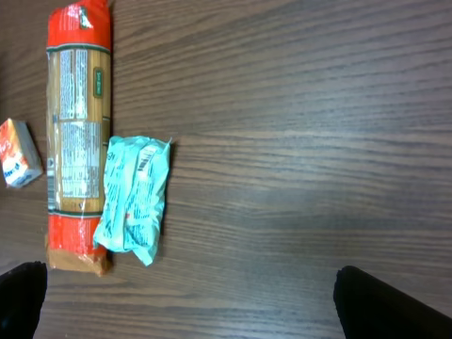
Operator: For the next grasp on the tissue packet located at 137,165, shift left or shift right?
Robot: left
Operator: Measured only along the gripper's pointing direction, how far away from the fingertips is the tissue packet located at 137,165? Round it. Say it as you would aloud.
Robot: twenty-one centimetres
